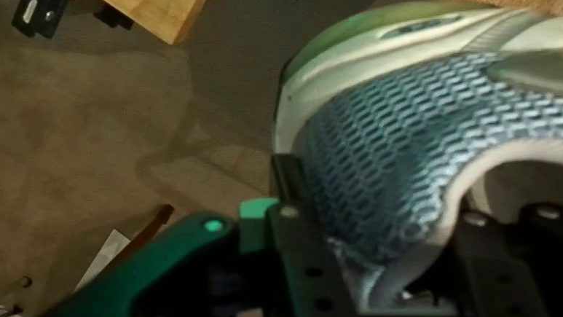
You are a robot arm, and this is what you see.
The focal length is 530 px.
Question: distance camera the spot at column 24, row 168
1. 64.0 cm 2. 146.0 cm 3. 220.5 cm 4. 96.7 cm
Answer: 2

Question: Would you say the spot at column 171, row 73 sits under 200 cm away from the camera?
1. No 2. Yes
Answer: 2

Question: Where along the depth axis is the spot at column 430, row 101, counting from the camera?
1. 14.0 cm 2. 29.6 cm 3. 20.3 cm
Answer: 1

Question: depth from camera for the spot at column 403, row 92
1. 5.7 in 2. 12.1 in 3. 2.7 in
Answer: 1

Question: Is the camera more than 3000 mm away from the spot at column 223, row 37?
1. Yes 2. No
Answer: 2

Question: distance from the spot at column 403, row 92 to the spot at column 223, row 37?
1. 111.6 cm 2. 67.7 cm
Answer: 1

